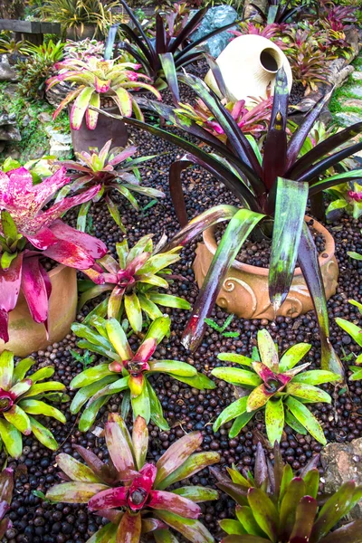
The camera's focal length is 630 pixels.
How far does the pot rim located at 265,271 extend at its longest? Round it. 37 cm
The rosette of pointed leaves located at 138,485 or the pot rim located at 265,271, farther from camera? the pot rim
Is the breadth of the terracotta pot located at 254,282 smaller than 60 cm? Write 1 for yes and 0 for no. 1
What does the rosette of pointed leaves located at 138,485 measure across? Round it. 35 cm
